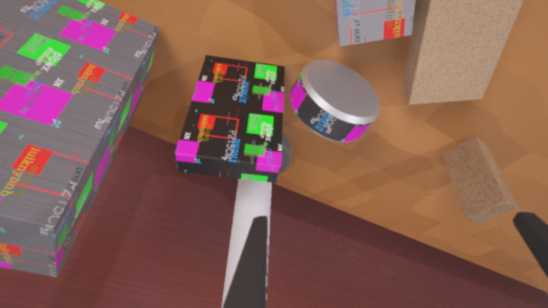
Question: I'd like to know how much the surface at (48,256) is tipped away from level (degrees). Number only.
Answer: 0

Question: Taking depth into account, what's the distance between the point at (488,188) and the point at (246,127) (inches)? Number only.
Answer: 11.2

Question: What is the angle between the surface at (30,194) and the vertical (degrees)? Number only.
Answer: 0

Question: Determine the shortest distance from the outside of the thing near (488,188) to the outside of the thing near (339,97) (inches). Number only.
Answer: 6.3

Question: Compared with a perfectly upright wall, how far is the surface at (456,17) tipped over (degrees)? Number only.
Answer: 90

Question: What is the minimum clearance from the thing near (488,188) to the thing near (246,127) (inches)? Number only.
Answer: 9.5

